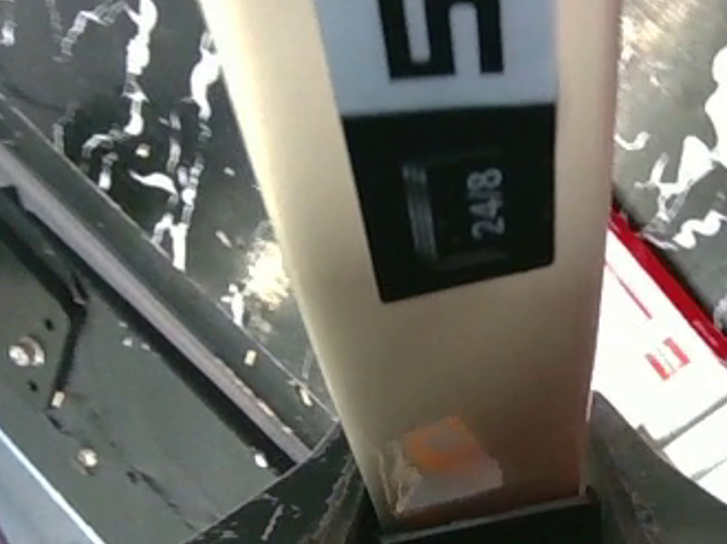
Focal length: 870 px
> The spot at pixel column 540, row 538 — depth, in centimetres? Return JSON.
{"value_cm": 11}
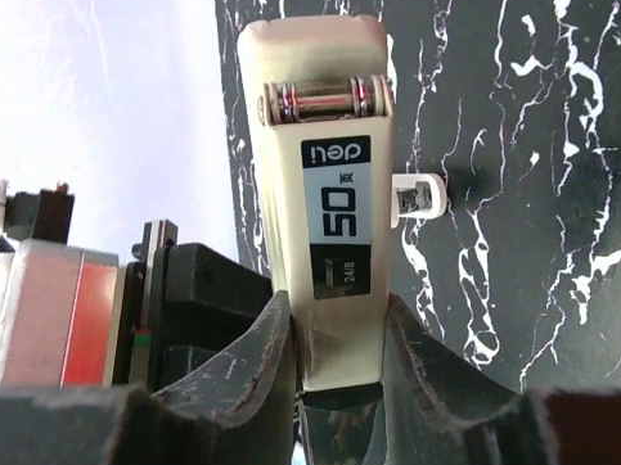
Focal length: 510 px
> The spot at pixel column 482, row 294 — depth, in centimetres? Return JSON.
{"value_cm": 31}
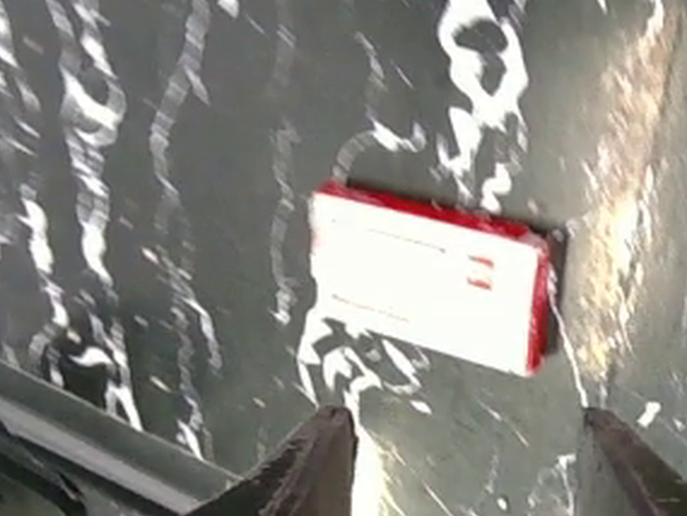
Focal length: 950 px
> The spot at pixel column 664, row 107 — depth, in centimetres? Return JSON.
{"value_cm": 22}
